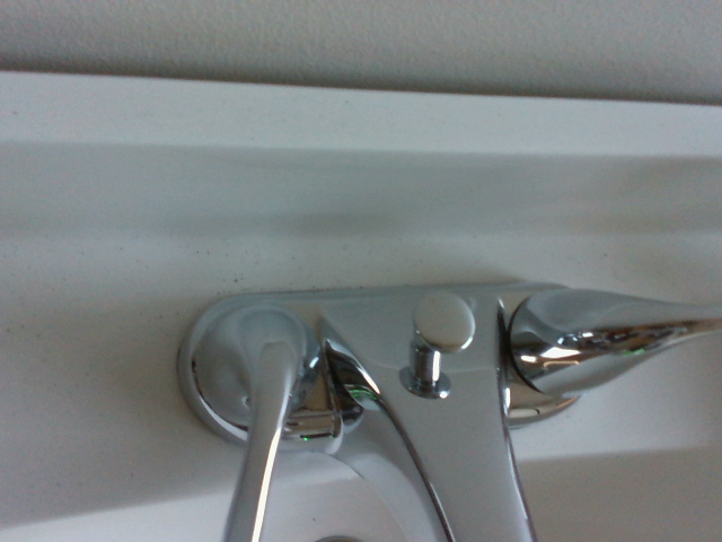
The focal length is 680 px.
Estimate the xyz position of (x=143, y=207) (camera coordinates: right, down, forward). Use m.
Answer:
(-0.094, -0.025, 0.296)

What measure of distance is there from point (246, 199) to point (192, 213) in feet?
0.081

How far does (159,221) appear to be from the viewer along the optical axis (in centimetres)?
29.8

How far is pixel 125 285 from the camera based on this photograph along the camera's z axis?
0.284 m

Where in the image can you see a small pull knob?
(442, 322)

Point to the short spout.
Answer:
[451,475]

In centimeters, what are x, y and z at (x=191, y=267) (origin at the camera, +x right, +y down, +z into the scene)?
(-7.3, 0.1, 29.4)

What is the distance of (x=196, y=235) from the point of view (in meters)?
0.300

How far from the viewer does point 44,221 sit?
11.11 inches

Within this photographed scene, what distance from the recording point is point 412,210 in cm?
33.0

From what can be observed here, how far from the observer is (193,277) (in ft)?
0.961

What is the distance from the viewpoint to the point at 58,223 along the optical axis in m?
0.284

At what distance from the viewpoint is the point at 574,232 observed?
1.154 feet
